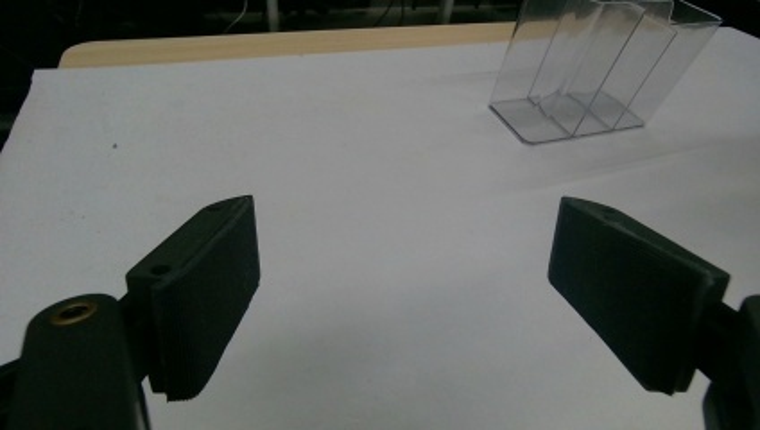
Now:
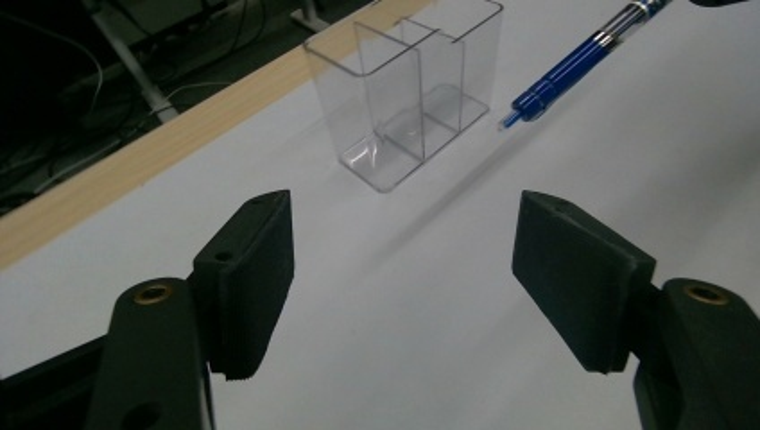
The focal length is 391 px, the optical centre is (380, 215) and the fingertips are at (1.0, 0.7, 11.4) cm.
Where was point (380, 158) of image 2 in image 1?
[530, 119]
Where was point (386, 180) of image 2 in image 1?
[532, 135]
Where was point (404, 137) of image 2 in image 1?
[557, 113]
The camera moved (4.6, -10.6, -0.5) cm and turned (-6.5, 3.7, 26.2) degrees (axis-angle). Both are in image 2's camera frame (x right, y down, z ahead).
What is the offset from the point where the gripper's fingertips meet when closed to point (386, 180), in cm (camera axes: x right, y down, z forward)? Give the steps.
Match in image 1: (532, 135)
Lens distortion: small
Without the rotation = (532, 135) rotated by (6.5, -3.7, -26.2) degrees = (448, 36)
Disparity in y = 36 - 180 = -144 px
Pixels from centre = 36 - 215 = -179 px
Depth = (focal length * move down - pixels from centre * move ahead) / disparity = (391 * (-10.6) - (-179) * (-0.5)) / (-144) = (-4144.6 - 89.5) / (-144) = -4234.1 / (-144) = 29.4 cm
Right of the camera = (x - centre x) * depth / focal length = (386 - 380) * 29.4 / 391 = 0.5 cm
Down from the camera = (y - centre y) * depth / focal length = (180 - 215) * 29.4 / 391 = -2.6 cm
From the fingertips = (right, down, depth) - fingertips = (0.5, -2.6, 29.4) - (1.0, 0.7, 11.4) = (-0.5, -3.3, 18.0) cm
If I closed now, would that point be between the fingertips? no
